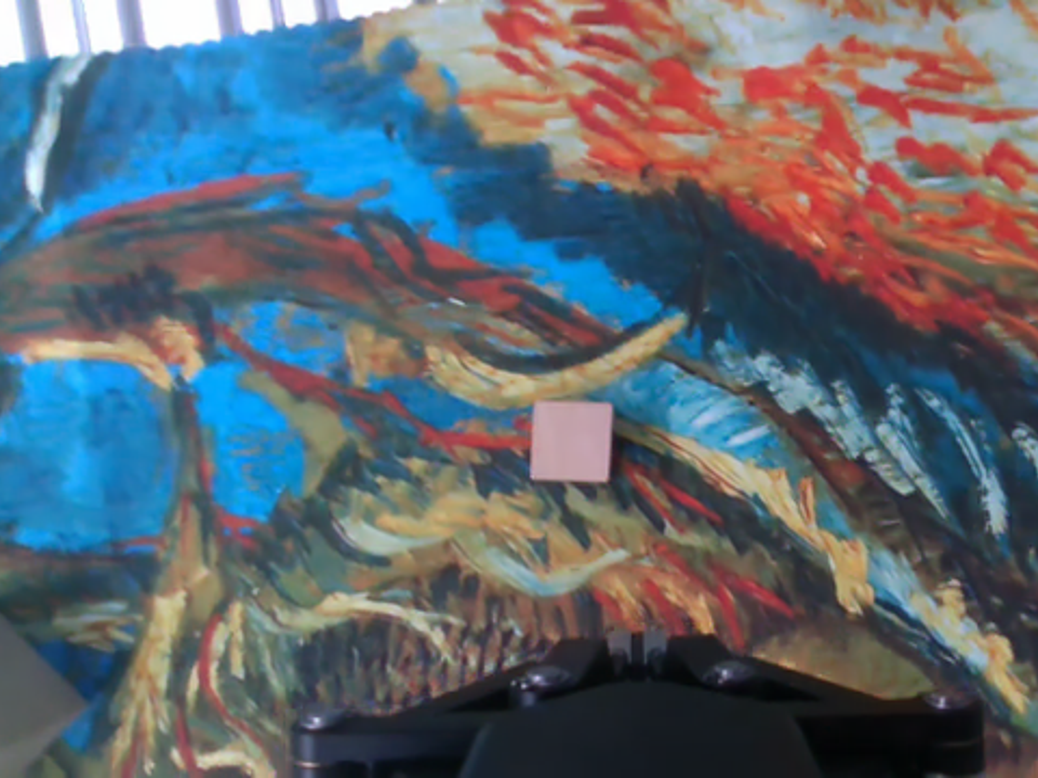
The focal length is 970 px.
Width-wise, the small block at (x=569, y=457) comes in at 1.1 inches.
